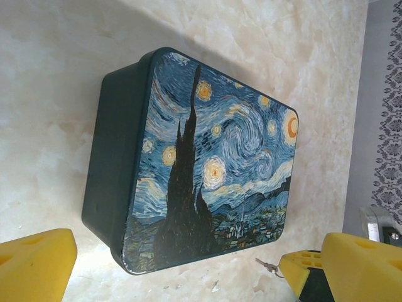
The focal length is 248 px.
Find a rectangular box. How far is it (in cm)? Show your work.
Position in the image: (213, 157)
Endpoints: (176, 264), (206, 65)
Apparent span = √((206 - 176)² + (264 - 65)²) = 201 px
True span ≈ 12.6 cm
Depth = focal length · true span / apparent span = 248 · 12.6 / 201 = 15.5 cm
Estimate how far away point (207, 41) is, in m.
0.255
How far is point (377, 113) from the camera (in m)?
0.631
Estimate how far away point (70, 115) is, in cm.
17.4
